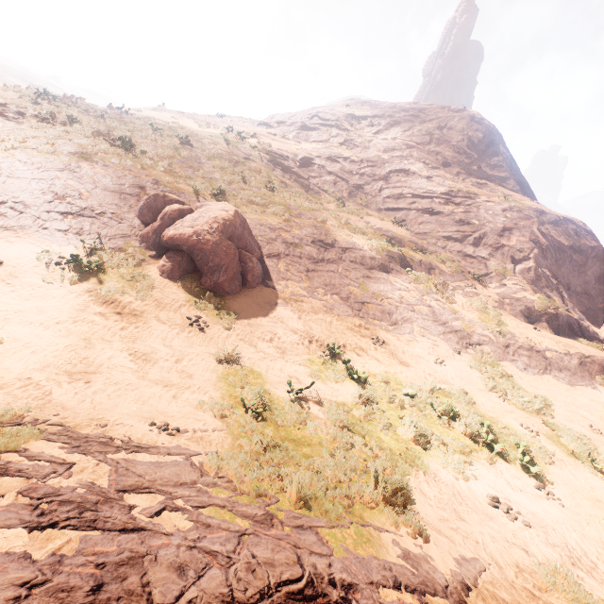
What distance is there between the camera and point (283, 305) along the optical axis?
1180 centimetres

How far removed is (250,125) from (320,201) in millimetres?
15863

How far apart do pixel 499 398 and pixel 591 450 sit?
8.65ft

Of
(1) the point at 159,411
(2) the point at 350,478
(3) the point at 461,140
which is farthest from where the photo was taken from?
(3) the point at 461,140

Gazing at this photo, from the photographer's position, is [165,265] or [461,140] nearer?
[165,265]

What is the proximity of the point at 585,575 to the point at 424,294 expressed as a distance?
11980 mm

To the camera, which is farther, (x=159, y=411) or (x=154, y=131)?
(x=154, y=131)

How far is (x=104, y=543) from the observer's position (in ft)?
7.34

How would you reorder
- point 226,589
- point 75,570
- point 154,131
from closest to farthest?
point 75,570
point 226,589
point 154,131

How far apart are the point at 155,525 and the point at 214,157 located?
2052 cm

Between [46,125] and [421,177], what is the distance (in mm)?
27342

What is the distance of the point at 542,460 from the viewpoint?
805 centimetres

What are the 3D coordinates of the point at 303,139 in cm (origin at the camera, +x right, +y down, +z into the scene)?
(15, -1745, 3238)

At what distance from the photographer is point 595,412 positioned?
12477 millimetres

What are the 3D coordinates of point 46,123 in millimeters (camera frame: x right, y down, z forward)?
(-13261, -9290, 15688)

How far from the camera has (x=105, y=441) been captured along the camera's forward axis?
13.6ft

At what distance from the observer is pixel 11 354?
610cm

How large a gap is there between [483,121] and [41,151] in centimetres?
4565

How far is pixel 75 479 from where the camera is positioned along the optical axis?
2998 mm

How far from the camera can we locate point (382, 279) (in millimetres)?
15453

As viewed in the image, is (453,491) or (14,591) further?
(453,491)

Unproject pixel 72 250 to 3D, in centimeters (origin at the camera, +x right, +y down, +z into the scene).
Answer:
(-787, -176, 1034)

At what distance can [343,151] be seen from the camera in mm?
30031
